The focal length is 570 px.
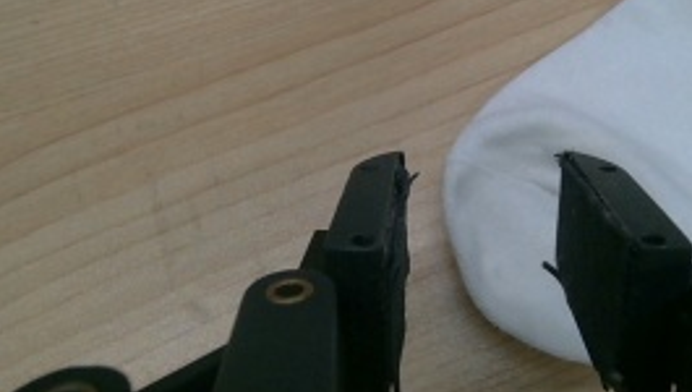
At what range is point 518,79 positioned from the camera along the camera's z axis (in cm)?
14.8

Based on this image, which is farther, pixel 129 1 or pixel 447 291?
pixel 129 1

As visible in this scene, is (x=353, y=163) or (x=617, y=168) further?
(x=353, y=163)

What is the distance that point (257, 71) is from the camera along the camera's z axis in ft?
0.539

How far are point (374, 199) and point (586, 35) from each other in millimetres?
101

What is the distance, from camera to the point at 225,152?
0.157m

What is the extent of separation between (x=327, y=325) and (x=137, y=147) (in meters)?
0.114

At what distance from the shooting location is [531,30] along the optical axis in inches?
6.16

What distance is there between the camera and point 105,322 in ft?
0.481

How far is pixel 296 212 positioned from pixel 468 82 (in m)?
0.059

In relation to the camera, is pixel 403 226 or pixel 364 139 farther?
pixel 364 139

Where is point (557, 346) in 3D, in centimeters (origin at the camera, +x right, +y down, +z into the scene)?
(4.7, 3.4, 12.3)

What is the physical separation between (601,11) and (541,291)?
8.7cm

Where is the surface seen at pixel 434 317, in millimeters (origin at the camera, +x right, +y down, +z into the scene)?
(21, 29, 135)

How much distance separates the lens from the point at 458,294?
136 millimetres

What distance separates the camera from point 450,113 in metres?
0.152

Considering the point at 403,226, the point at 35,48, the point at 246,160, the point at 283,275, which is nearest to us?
the point at 283,275

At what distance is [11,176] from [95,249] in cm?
3.4

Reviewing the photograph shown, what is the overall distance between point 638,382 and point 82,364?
123 mm

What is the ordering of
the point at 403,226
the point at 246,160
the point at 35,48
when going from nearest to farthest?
1. the point at 403,226
2. the point at 246,160
3. the point at 35,48

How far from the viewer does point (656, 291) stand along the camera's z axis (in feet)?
0.223

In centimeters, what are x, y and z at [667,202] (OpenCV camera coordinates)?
(8.0, 0.2, 13.1)

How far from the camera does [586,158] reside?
3.52 inches
